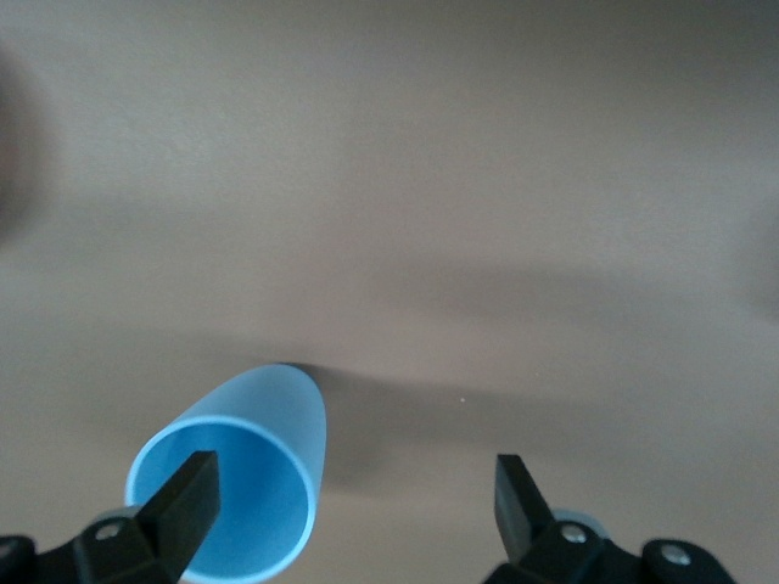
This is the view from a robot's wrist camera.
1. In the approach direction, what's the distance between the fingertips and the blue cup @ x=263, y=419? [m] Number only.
0.039
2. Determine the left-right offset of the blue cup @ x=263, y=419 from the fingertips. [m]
left 0.044
